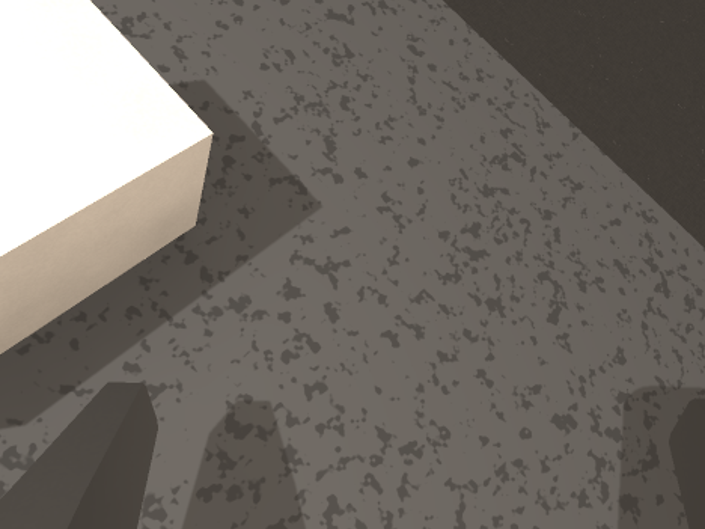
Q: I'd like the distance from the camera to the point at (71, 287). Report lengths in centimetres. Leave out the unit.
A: 14.4
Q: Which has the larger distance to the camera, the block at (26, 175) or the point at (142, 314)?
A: point at (142, 314)
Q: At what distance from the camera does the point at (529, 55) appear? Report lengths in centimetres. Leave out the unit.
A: 159.9
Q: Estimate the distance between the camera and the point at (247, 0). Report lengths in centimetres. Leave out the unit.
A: 20.7
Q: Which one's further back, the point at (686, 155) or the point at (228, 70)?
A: point at (686, 155)
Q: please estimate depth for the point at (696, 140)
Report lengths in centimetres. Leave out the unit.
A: 166.7
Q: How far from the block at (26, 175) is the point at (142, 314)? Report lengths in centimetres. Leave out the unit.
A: 4.8
